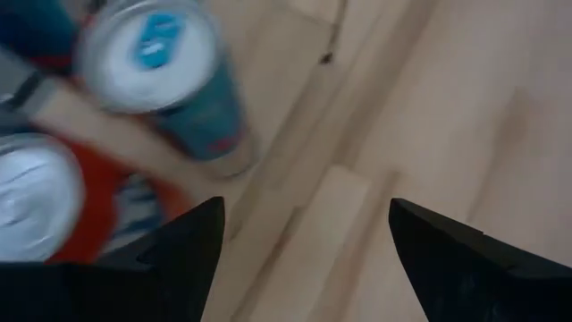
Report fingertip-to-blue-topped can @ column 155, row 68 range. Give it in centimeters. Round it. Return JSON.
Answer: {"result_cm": 8}
